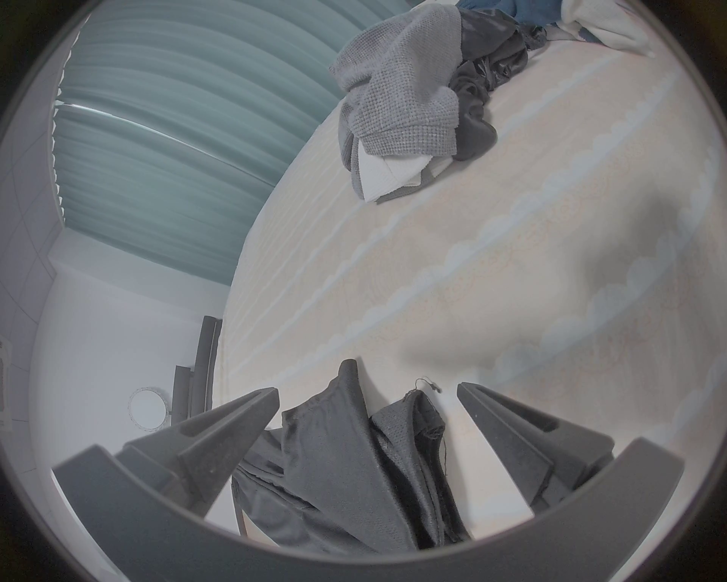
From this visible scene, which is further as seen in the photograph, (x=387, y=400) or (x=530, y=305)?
(x=387, y=400)

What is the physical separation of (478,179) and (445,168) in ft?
0.116

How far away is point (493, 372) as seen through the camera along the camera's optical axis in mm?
93

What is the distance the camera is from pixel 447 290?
12.8cm

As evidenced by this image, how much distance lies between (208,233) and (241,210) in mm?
515

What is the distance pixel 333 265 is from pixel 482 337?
185 millimetres

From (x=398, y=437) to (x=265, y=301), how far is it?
41.6 cm

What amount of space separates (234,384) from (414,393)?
1.929 feet

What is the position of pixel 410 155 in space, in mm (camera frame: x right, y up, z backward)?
(38, 108, -136)

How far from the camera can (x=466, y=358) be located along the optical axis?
0.106 metres

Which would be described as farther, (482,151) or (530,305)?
(482,151)

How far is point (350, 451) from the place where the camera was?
5.32 inches

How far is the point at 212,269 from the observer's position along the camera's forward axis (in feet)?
6.664

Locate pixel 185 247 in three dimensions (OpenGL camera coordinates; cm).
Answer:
(-196.7, 47.7, -167.4)

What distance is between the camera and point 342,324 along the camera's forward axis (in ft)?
0.650

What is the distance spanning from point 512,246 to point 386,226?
12.0cm

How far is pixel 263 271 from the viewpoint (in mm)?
539

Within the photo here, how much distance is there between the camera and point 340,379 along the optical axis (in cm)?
16.2

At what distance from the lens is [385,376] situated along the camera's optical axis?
14.4 cm

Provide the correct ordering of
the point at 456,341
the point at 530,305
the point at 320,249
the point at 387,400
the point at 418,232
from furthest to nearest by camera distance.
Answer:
the point at 320,249
the point at 418,232
the point at 387,400
the point at 456,341
the point at 530,305

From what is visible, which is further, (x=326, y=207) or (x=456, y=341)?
(x=326, y=207)

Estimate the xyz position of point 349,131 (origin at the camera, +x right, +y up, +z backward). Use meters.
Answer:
(-0.018, 0.204, -0.208)

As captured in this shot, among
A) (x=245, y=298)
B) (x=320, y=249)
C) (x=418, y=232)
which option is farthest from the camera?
(x=245, y=298)
